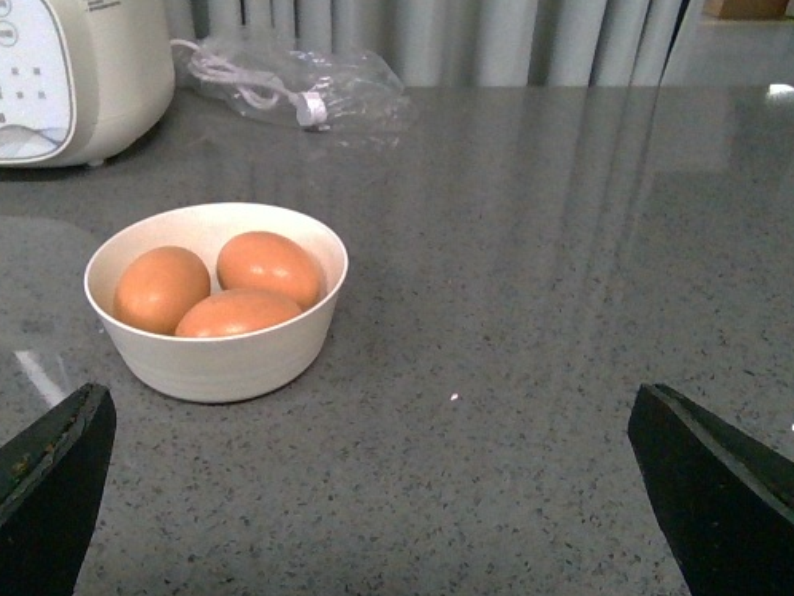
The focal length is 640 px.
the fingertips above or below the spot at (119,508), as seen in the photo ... above
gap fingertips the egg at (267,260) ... 20.0 centimeters
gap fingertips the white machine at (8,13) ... 40.2 centimeters
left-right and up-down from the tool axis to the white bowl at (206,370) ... left 4.8 centimeters and down 9.2 centimeters
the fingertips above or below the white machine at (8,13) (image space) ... below
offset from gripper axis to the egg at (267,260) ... left 2.8 centimeters and down 7.9 centimeters
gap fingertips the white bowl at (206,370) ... 15.7 centimeters
